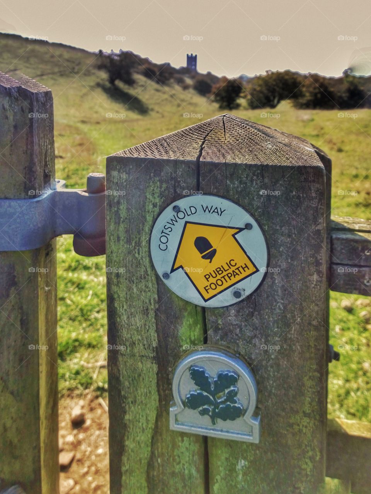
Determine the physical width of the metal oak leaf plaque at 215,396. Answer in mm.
75 millimeters
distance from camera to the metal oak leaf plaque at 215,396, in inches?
18.2 inches
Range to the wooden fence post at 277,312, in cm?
45.0 centimeters
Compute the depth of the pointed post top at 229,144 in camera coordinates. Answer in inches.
18.6 inches
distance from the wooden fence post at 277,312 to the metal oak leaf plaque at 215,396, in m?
0.082 meters
